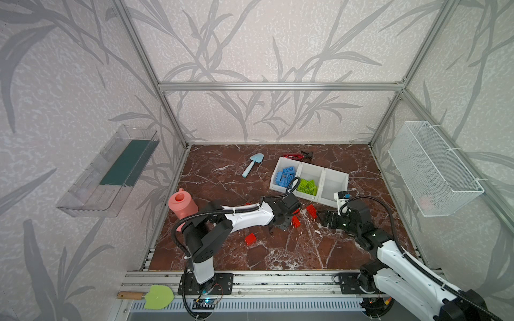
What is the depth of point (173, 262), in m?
0.803
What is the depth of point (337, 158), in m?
1.159
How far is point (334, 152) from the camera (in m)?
1.188
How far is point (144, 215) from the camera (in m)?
0.889
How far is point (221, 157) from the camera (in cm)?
116.4
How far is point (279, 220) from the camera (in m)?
0.656
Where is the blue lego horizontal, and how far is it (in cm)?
(291, 170), 104.3 cm
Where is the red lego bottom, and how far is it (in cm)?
(250, 239), 84.0 cm
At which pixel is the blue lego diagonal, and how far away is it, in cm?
(278, 176), 104.2 cm
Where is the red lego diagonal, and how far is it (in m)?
(311, 209), 0.928 m
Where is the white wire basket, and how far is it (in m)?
(426, 180), 0.815 m
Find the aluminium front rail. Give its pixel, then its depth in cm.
(259, 283), 76.4 cm
